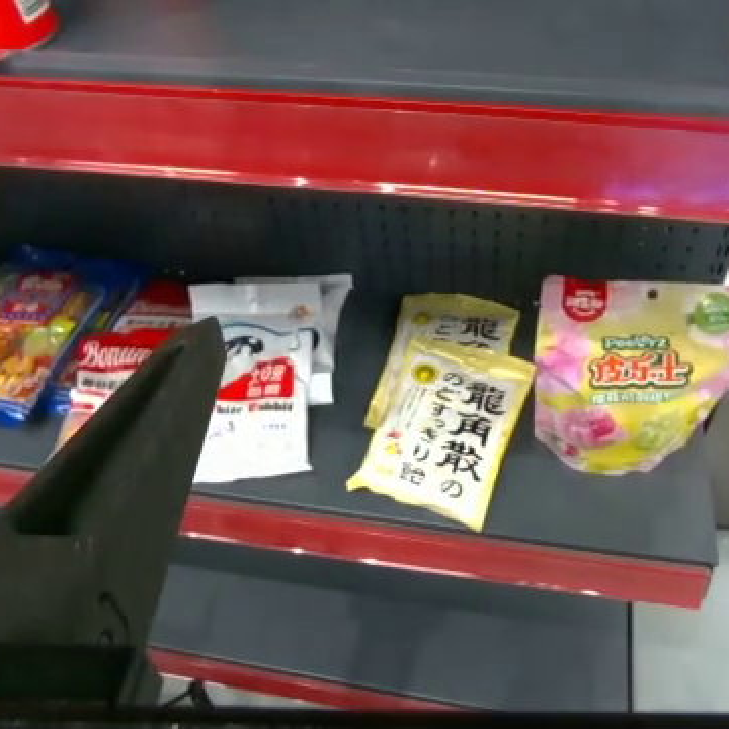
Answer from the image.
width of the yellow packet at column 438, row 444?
117 millimetres
